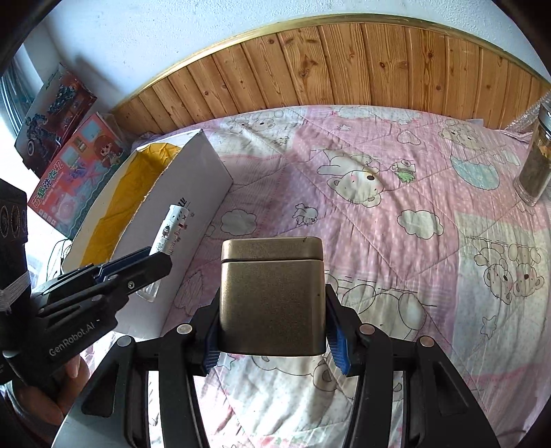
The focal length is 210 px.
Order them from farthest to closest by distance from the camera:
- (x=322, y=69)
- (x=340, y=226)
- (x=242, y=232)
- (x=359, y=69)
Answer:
1. (x=322, y=69)
2. (x=359, y=69)
3. (x=242, y=232)
4. (x=340, y=226)

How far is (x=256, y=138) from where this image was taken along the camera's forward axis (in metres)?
0.43

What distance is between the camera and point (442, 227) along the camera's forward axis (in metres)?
0.21

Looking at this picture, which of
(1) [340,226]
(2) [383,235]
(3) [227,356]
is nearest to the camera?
(3) [227,356]

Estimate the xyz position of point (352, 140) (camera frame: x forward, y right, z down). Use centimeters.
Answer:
(34.3, 14.1, -17.1)

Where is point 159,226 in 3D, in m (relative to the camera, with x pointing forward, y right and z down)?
(0.238, -0.146, -0.009)

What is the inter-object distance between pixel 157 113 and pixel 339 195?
0.71 metres

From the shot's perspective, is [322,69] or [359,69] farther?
[322,69]

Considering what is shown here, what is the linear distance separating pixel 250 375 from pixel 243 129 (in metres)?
0.50

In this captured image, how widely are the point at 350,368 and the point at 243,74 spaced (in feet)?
1.92

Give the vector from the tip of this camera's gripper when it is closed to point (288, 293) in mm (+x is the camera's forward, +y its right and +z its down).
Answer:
(-45, 4, -12)

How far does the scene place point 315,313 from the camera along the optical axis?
80 millimetres

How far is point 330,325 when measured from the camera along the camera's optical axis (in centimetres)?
8.6

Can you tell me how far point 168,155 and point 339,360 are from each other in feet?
1.39

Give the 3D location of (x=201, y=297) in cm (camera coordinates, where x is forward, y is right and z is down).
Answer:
(26.4, -9.9, 8.6)

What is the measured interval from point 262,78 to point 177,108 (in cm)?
32.5

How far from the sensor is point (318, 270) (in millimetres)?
86

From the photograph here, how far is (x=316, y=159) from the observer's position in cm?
33.5

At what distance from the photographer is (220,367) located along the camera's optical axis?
206mm

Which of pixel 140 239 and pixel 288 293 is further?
pixel 140 239

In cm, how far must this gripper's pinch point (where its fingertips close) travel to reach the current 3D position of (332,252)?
13.4

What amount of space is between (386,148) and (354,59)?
8.78 inches

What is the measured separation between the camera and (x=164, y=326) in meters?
0.26

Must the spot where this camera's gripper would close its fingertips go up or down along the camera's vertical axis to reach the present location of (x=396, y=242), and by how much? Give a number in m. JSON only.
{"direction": "up", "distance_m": 0.026}

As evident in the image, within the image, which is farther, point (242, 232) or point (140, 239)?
point (242, 232)

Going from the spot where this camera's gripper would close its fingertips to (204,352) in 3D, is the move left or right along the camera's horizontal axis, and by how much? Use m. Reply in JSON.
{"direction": "left", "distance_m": 0.028}

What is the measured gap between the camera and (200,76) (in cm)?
44.2
